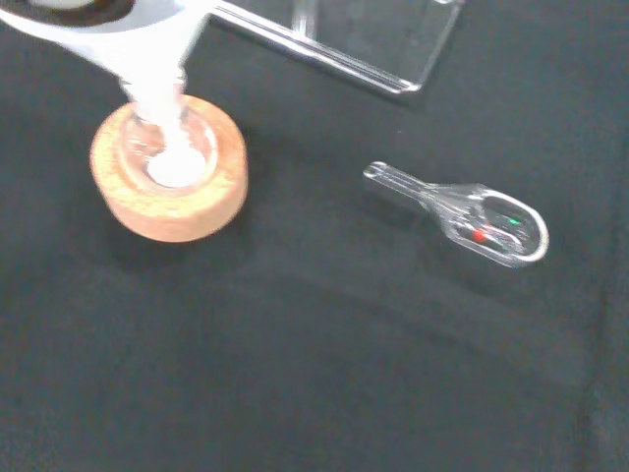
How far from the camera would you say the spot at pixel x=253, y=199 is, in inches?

Approx. 13.7 in

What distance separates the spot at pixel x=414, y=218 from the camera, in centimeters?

Approx. 35.4 cm

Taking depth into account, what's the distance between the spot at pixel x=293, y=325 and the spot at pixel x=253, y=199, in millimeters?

Approx. 79 mm

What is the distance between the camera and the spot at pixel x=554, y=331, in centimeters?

Approx. 33.2 cm

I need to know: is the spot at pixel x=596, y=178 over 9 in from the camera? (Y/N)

Y

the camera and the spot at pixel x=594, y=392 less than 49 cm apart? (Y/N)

Y

